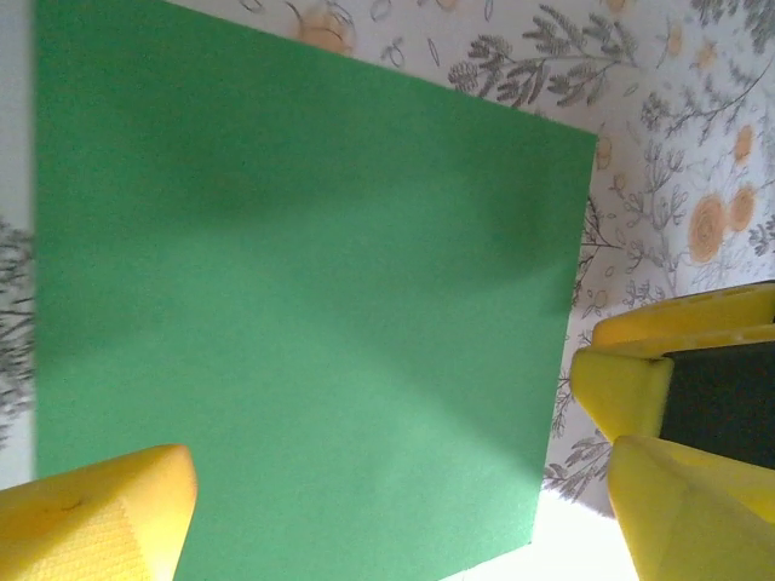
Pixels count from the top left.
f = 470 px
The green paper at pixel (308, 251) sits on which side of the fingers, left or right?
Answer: left
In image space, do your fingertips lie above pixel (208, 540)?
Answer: yes
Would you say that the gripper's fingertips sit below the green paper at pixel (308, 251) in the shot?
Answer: yes
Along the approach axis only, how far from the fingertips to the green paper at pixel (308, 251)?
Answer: 6.4 cm
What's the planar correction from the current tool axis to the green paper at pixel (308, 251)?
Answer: 2.7 cm to the left, 2.0 cm up
